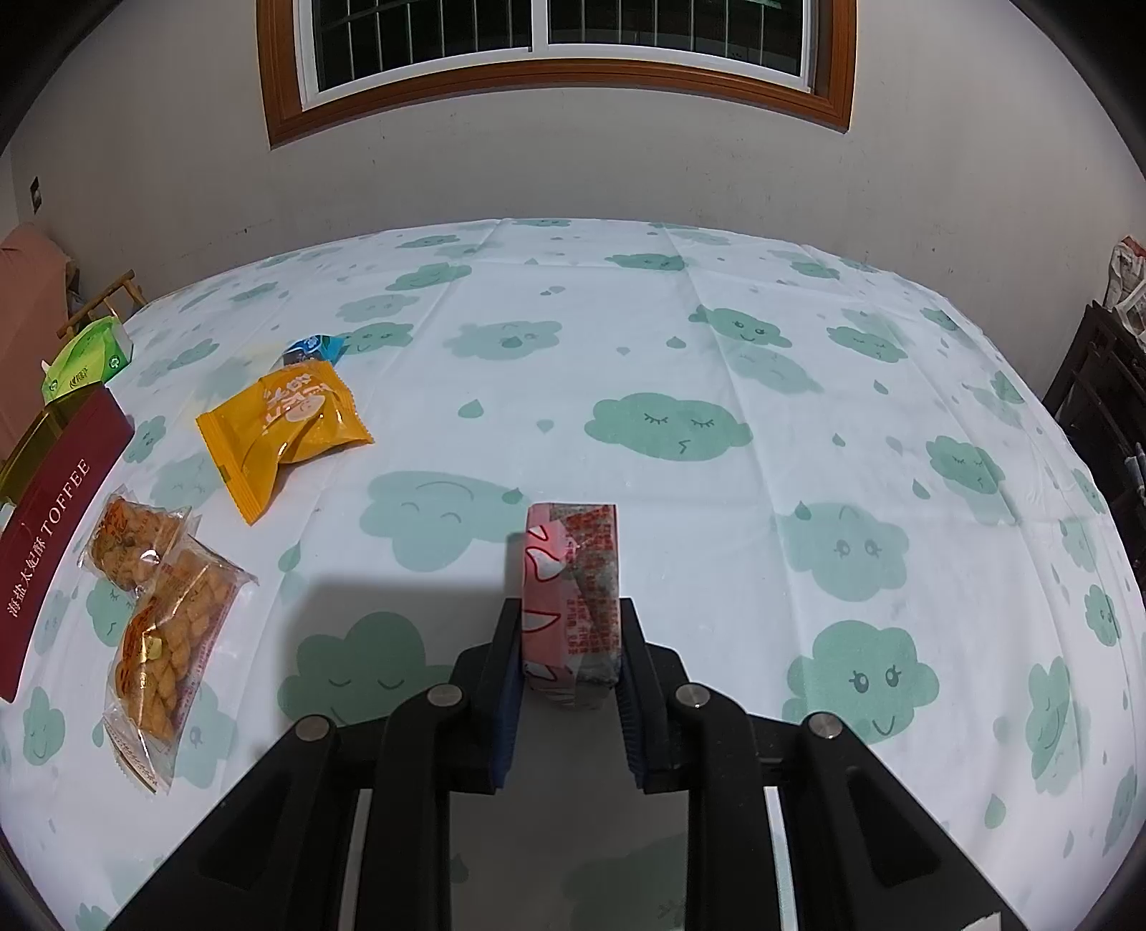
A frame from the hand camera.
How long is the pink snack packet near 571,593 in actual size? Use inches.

2.1 in.

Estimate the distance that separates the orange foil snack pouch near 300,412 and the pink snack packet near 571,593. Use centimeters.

14.2 cm.

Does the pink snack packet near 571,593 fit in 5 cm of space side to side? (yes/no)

Yes.

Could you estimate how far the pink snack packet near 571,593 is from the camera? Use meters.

0.104 m.

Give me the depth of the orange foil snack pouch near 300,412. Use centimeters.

16.3 cm.

